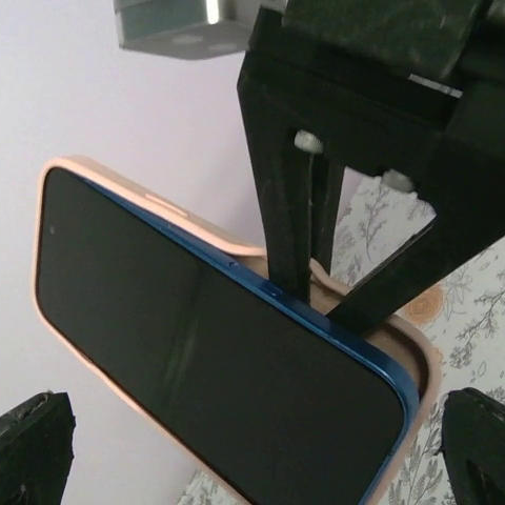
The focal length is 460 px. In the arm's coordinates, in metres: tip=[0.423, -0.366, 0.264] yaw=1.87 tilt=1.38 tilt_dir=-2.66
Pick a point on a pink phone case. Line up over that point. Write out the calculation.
Pink phone case: pixel (398, 337)
Where the gripper would land: (367, 477)
Error right in the image ≈ 0.023 m
Error up in the image ≈ 0.024 m
Image right, in the arm's axes = (cos(yaw), sin(yaw)) = (cos(1.87), sin(1.87)) = (-0.295, 0.956)
Image up, in the arm's axes = (-sin(yaw), cos(yaw)) = (-0.956, -0.295)
Move = error right × image right + error up × image up = 0.023 × (-0.295, 0.956) + 0.024 × (-0.956, -0.295) = (-0.030, 0.015) m
Target = tip + move = (0.423, -0.366) + (-0.030, 0.015) = (0.393, -0.351) m
Length of the move = √((-0.030)² + 0.015²) = 0.034 m
Lined up before the move (within 0.02 m)? 0.034 ≥ 0.02, so no
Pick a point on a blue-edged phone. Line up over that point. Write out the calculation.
Blue-edged phone: pixel (283, 400)
Where the gripper would land: (367, 477)
Error right in the image ≈ -0.012 m
Error up in the image ≈ 0.018 m
Image right, in the arm's axes = (cos(yaw), sin(yaw)) = (cos(1.87), sin(1.87)) = (-0.295, 0.956)
Image up, in the arm's axes = (-sin(yaw), cos(yaw)) = (-0.956, -0.295)
Move = error right × image right + error up × image up = -0.012 × (-0.295, 0.956) + 0.018 × (-0.956, -0.295) = (-0.014, -0.017) m
Target = tip + move = (0.423, -0.366) + (-0.014, -0.017) = (0.409, -0.383) m
Length of the move = √((-0.014)² + (-0.017)²) = 0.022 m
Lined up before the move (within 0.02 m)? 0.022 ≥ 0.02, so no
